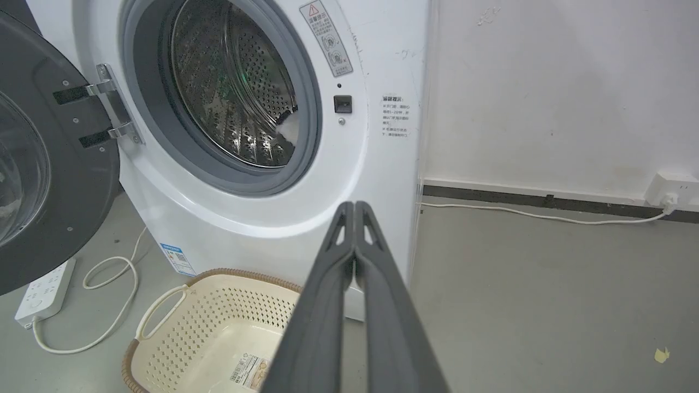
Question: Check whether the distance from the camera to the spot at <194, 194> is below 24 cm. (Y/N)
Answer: N.

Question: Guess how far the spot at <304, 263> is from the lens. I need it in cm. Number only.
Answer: 51

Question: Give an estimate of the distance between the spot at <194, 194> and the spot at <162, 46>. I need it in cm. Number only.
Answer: 26

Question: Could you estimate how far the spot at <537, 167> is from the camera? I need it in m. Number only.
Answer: 0.79

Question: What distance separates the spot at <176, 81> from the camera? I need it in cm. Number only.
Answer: 49

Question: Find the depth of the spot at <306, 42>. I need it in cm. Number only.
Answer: 31

